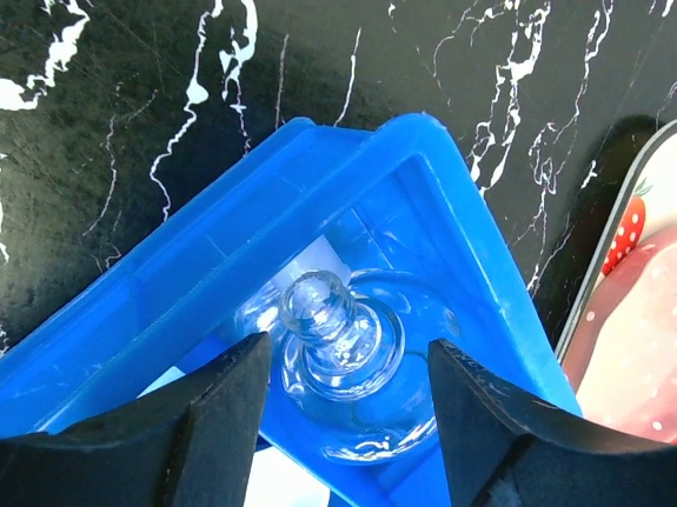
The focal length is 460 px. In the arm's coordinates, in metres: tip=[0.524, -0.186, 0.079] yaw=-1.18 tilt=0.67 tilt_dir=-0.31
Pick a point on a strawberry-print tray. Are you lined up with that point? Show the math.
Strawberry-print tray: at (641, 359)
Spot straight below the gripper: (282, 283)
Error right in the picture ≈ 0.260 m
Error up in the picture ≈ -0.094 m
Picture right, in the arm's axes = (cos(yaw), sin(yaw)) = (cos(-1.18), sin(-1.18)) = (0.381, -0.925)
Picture up, in the arm's axes = (-sin(yaw), cos(yaw)) = (0.925, 0.381)
Move = error right · picture right + error up · picture up = 0.260 · (0.381, -0.925) + (-0.094) · (0.925, 0.381) = (0.012, -0.276) m
Target = tip + move = (0.524, -0.186) + (0.012, -0.276) = (0.536, -0.462) m
Length of the move = √(0.012² + (-0.276)²) = 0.276 m
Lined up (within 0.02 m)? 0.276 ≥ 0.02, so no
